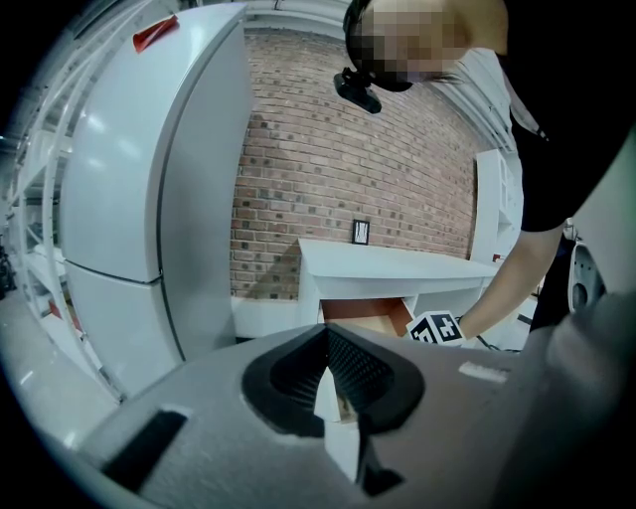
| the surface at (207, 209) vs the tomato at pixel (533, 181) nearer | Tomato not found |
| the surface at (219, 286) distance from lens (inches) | 23.4 |
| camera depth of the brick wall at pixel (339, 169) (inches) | 32.7 |
